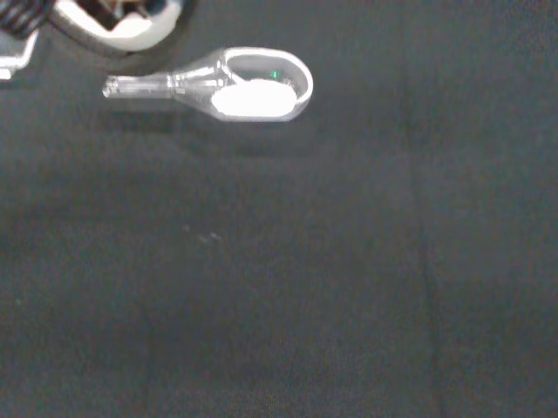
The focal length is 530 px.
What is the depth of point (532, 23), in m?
0.319
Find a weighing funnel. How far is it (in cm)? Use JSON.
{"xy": [236, 87], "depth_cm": 27.3}
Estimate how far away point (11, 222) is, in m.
0.253
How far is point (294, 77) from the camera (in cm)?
27.8
